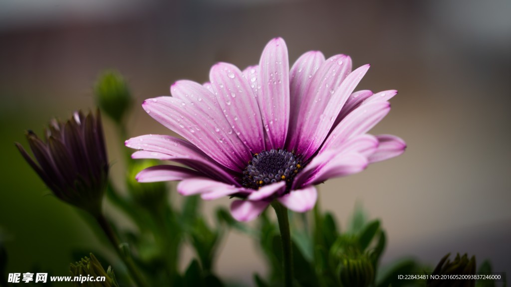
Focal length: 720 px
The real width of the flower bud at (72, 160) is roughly 0.016m.
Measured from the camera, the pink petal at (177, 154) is 0.142m away.
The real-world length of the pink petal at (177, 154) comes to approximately 0.023m.
